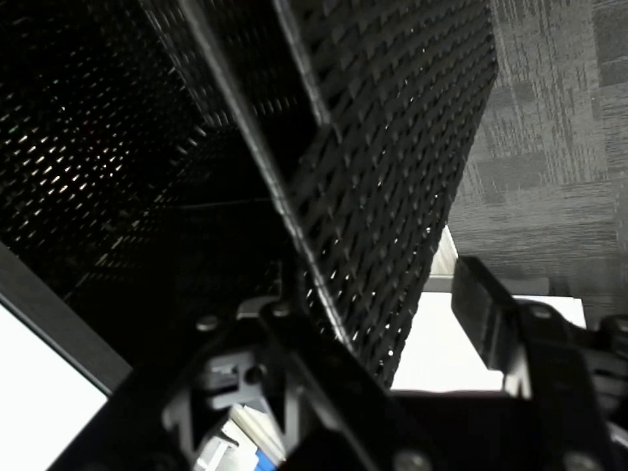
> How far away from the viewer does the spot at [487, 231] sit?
The depth is 168.5 centimetres.
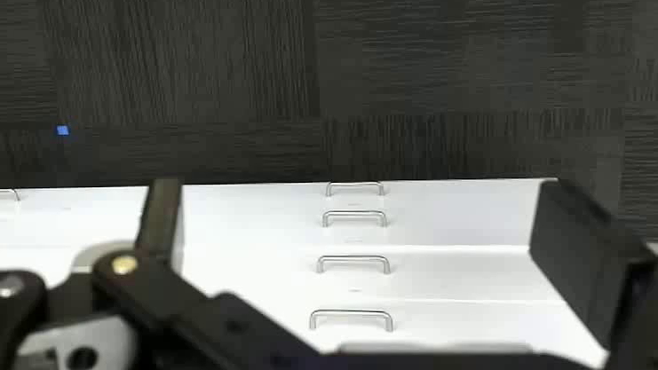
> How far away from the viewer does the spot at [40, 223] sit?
The depth is 125.3 centimetres.
